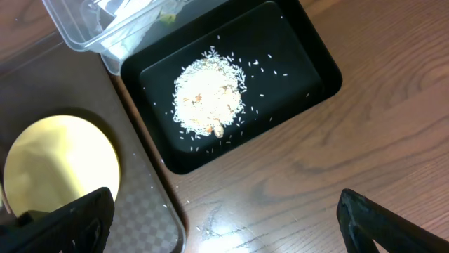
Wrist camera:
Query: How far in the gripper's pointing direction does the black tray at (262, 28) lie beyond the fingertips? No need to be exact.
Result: The black tray at (262, 28): 31 cm.
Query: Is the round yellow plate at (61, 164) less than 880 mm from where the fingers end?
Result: yes
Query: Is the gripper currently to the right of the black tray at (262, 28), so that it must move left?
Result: no
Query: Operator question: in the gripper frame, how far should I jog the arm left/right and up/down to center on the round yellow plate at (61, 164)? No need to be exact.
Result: It's 26 cm to the left and 14 cm down.
